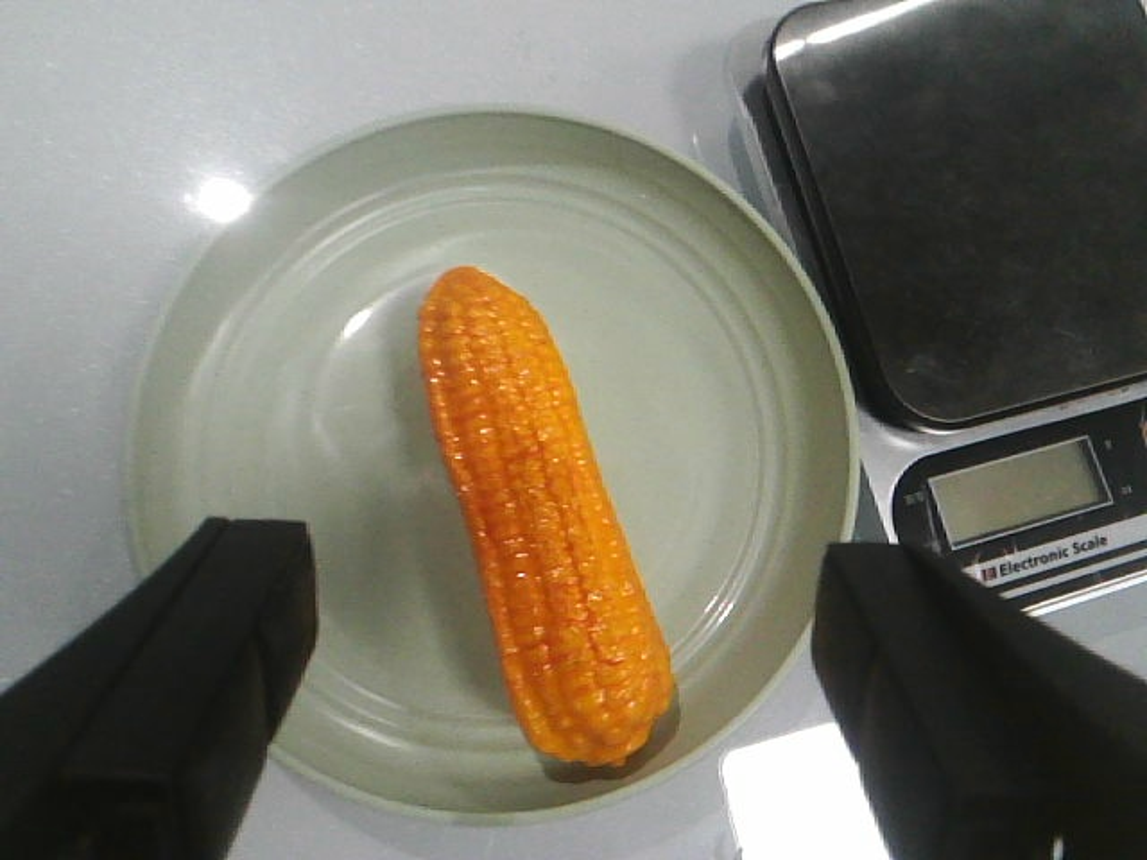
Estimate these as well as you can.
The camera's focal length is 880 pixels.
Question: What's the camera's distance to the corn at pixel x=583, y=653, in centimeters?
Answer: 20.7

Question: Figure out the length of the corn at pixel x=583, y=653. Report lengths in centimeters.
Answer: 13.4

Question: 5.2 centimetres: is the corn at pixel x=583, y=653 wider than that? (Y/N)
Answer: N

